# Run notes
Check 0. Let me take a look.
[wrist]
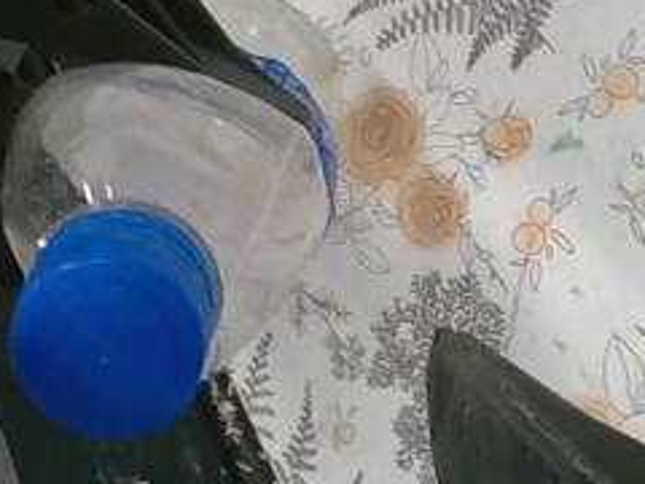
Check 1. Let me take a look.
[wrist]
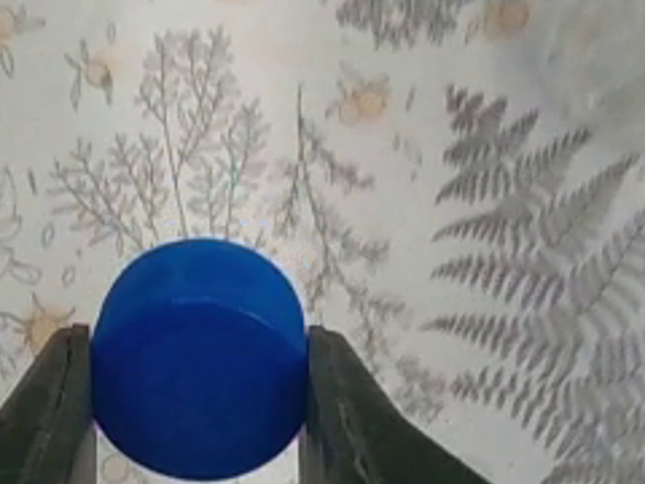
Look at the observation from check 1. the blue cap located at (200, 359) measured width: 3 cm
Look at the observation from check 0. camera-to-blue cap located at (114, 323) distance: 15 cm
